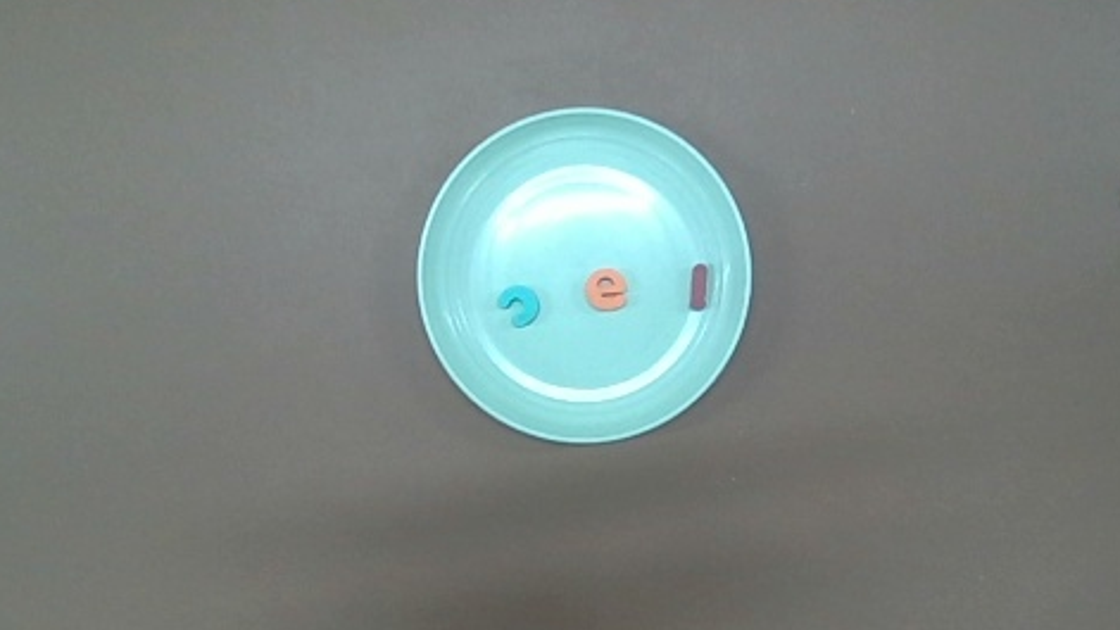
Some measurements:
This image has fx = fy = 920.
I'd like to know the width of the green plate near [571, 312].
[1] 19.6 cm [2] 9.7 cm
1
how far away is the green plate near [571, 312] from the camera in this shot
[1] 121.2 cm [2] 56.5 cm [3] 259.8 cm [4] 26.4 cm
2
